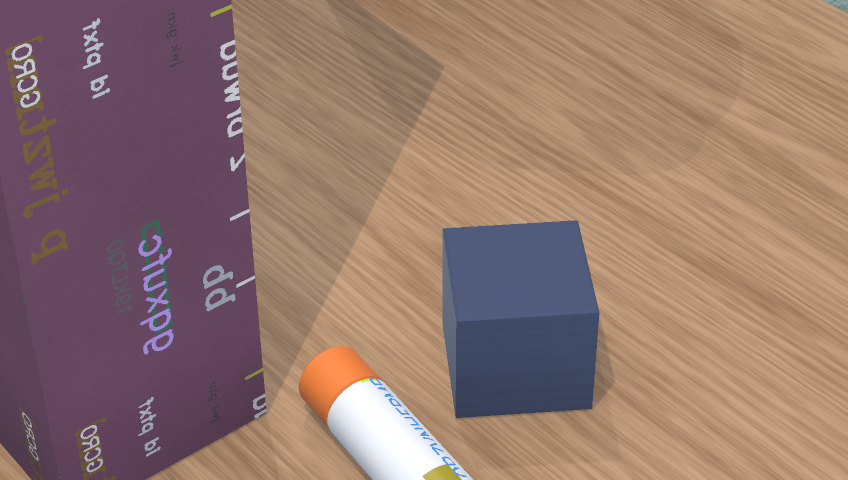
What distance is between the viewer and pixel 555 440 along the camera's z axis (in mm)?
448

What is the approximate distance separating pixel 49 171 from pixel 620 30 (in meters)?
0.26

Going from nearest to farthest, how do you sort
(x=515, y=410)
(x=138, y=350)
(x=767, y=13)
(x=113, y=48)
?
1. (x=113, y=48)
2. (x=138, y=350)
3. (x=515, y=410)
4. (x=767, y=13)

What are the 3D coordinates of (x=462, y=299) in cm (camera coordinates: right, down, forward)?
(0.9, 1.4, 43.7)

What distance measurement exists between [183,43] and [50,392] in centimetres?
8.4

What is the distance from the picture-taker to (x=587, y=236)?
0.51 meters

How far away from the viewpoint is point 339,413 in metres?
0.44

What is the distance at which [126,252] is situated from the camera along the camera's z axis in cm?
39.5

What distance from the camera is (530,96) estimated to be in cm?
55.4

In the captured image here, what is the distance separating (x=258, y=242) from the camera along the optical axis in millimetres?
504

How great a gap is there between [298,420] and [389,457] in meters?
0.04

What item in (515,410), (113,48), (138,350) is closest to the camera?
(113,48)

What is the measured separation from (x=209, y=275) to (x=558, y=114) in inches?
6.46

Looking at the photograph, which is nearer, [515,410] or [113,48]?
[113,48]

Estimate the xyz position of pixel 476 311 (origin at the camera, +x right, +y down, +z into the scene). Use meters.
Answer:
(0.012, 0.017, 0.433)

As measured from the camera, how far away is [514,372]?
1.458 feet

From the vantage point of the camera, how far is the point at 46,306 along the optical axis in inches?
15.29

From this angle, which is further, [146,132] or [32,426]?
[32,426]

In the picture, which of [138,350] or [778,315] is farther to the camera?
[778,315]

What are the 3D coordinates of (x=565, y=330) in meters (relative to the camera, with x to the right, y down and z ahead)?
(0.033, 0.021, 0.437)

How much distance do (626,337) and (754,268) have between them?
4.5 centimetres

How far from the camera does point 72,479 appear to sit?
0.42 m

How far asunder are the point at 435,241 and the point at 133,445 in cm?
11.3
